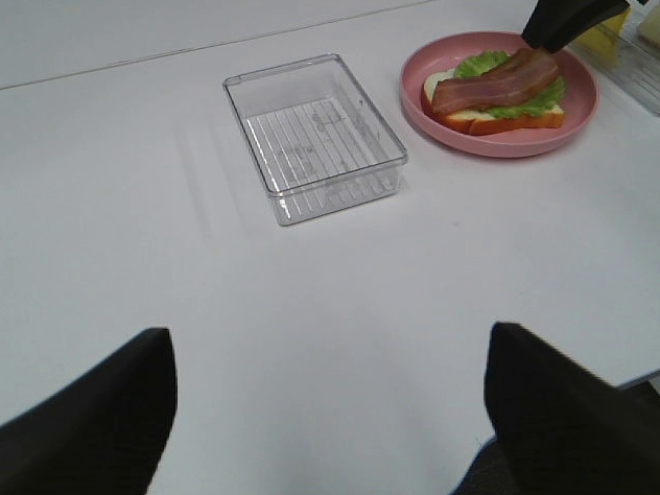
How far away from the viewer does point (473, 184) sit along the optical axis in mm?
503

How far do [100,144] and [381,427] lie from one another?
1.366ft

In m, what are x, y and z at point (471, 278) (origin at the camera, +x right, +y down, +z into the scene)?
(0.118, 0.026, 0.434)

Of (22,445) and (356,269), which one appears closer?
(22,445)

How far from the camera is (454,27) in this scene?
27.11 inches

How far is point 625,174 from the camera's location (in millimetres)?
506

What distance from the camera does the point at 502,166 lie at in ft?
1.70

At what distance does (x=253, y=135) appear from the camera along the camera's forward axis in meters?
0.56

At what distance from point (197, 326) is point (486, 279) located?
0.783ft

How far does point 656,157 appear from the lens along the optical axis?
0.52 meters

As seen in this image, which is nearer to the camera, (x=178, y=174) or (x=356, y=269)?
(x=356, y=269)

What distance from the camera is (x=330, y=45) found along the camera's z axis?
2.202 ft

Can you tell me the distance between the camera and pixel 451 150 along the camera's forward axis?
0.54 metres

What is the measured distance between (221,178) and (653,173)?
0.42 m

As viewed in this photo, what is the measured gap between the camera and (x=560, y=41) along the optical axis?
20.67 inches

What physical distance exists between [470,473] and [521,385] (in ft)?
0.90

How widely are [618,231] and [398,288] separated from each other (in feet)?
0.68

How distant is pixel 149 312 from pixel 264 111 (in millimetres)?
273

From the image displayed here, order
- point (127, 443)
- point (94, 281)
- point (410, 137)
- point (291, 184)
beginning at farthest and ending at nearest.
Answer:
point (410, 137) > point (291, 184) > point (94, 281) > point (127, 443)

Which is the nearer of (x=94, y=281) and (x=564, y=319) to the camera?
(x=564, y=319)

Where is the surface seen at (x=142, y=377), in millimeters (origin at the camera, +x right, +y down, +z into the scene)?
(-36, 25, 101)

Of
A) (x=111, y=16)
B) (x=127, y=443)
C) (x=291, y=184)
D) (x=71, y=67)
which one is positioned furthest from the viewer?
(x=111, y=16)

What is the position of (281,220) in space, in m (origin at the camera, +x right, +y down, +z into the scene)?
(-0.045, -0.025, 0.475)
